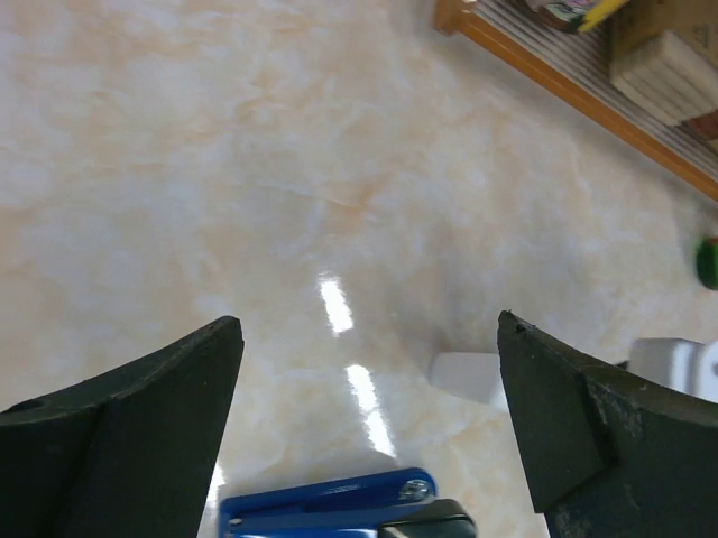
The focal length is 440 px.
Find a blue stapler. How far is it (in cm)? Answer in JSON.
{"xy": [389, 512], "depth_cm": 25.9}
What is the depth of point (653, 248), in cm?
45.5
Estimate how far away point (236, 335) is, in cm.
14.4
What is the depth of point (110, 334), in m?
0.242
